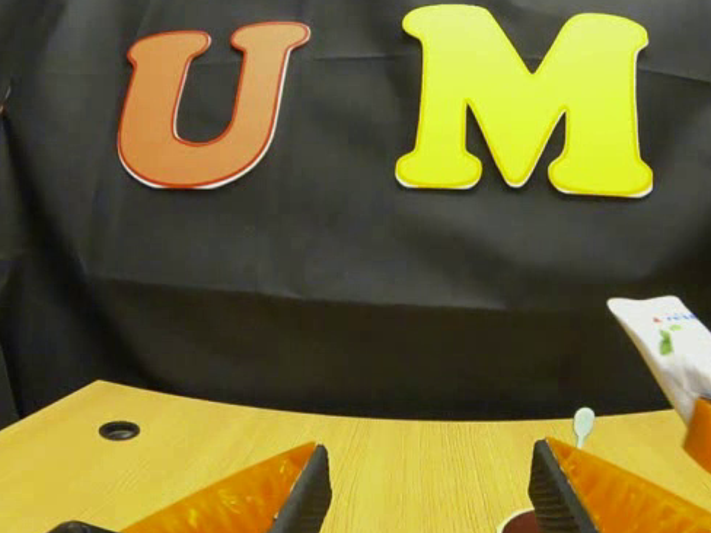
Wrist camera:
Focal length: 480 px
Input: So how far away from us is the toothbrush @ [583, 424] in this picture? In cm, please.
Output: 25.2 cm
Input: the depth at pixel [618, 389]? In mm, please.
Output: 545 mm
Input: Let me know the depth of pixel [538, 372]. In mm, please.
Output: 554 mm
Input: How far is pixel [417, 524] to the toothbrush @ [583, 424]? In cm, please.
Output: 18.3 cm
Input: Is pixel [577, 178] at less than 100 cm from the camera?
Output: yes
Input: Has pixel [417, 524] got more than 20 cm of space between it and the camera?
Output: yes
